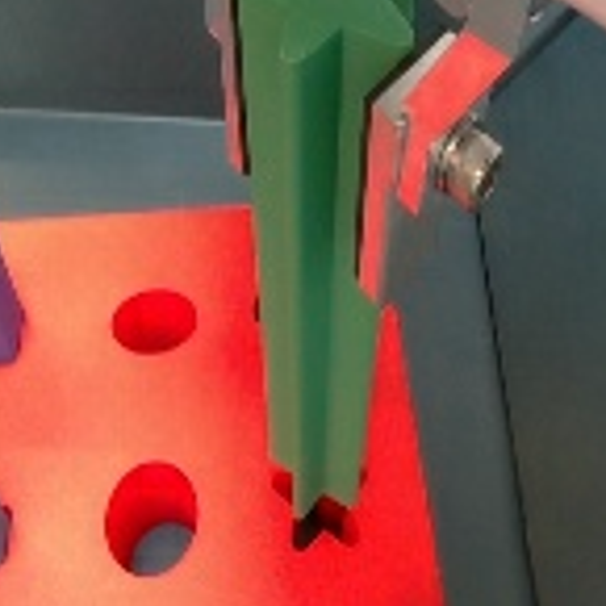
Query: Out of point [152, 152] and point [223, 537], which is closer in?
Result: point [223, 537]
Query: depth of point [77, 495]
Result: Maybe 0.251 meters.
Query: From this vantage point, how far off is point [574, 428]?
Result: Estimated at 0.299 meters.
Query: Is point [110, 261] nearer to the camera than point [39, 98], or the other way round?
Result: point [110, 261]
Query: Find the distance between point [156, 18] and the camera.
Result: Looks like 0.384 meters.
